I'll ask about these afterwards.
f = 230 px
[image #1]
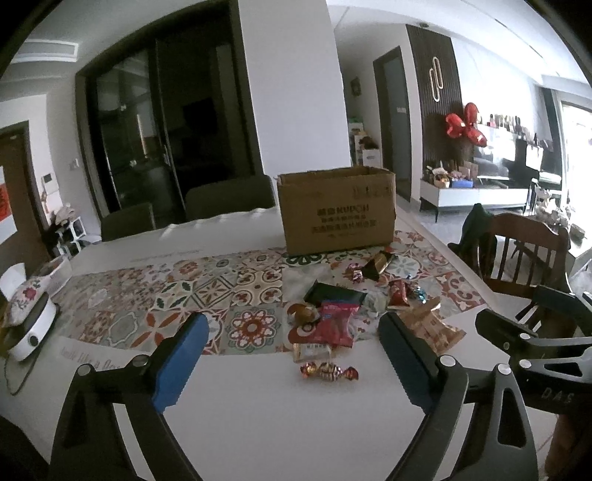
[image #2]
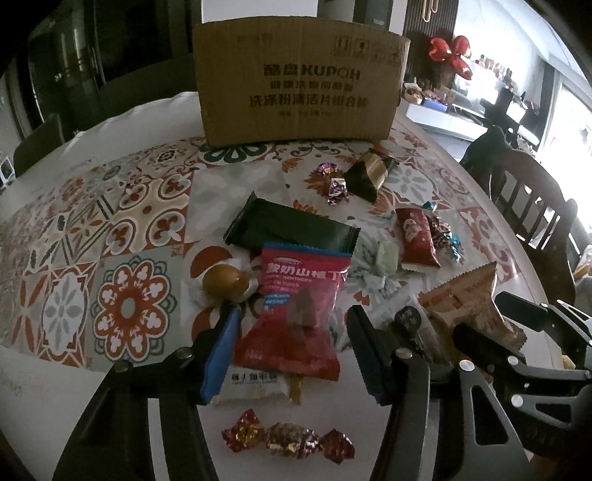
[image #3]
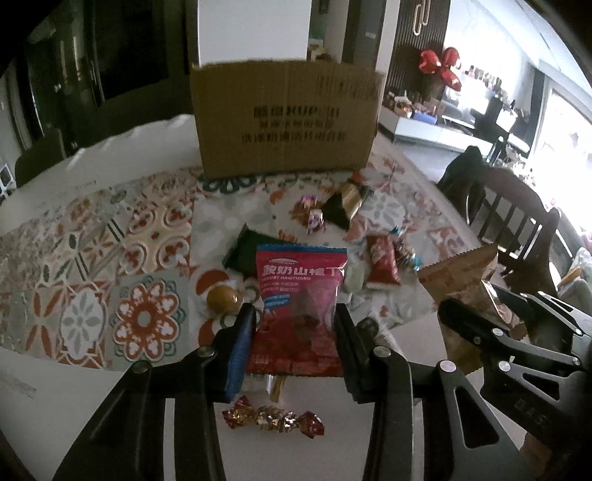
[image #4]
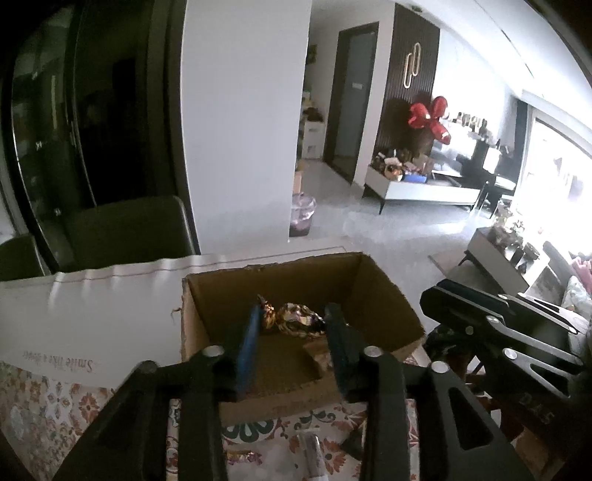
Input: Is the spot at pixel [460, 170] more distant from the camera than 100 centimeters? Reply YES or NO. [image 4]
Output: YES
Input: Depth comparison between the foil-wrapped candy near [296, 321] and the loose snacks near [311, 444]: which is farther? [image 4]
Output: the loose snacks
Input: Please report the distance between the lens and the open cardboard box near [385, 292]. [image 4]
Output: 26 centimeters
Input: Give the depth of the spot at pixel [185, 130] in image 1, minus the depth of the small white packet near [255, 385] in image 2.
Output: 128 centimeters
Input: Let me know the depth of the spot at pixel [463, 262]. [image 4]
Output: 163 centimeters
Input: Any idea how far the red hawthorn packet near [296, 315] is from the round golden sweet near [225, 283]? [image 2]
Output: 5 centimeters
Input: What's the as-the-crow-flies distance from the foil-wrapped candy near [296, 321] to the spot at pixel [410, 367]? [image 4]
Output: 6 centimeters
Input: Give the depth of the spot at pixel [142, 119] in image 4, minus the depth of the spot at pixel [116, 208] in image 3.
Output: 66 centimeters
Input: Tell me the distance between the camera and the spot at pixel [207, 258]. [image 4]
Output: 47 centimeters
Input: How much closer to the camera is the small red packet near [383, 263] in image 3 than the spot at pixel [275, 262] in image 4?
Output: 29 centimeters
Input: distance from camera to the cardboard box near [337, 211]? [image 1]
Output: 42 centimeters
